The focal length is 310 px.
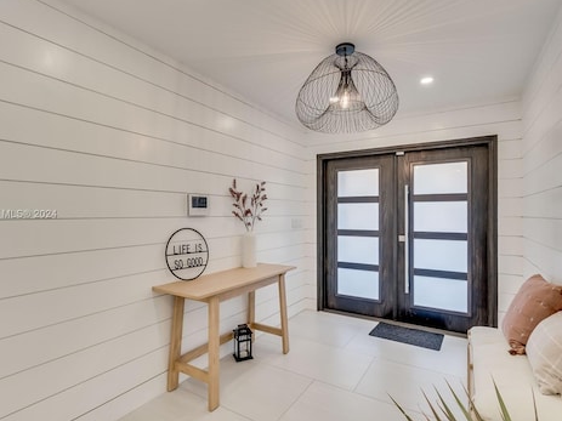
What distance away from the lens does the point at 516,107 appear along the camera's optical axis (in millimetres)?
2853

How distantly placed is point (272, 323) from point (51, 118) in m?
2.62

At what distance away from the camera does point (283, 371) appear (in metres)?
2.44

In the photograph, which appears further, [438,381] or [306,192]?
[306,192]

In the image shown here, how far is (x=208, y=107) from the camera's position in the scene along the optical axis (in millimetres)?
2610

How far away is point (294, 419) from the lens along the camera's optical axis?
6.20ft

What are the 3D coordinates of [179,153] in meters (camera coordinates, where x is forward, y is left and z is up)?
(2.35, 0.77, 0.43)

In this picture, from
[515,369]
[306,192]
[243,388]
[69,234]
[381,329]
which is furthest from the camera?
[306,192]

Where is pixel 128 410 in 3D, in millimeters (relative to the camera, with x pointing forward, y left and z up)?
(1971, 976, -1286)

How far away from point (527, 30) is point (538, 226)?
4.36ft

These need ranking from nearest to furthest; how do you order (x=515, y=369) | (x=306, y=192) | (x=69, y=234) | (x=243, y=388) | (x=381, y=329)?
(x=515, y=369)
(x=69, y=234)
(x=243, y=388)
(x=381, y=329)
(x=306, y=192)

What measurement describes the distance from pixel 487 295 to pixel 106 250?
133 inches

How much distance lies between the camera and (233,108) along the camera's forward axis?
113 inches

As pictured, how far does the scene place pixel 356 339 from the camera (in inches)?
120

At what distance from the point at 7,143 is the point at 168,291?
46.0 inches

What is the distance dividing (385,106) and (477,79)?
1014 mm

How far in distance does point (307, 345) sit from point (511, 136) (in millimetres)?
2807

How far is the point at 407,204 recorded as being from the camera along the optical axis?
11.2ft

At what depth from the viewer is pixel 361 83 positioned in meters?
2.53

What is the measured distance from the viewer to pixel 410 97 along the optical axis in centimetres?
298

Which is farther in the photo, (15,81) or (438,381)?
(438,381)

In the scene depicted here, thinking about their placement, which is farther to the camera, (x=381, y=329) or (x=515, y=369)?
(x=381, y=329)

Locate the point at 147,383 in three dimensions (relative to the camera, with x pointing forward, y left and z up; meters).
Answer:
(2.10, 0.91, -1.19)
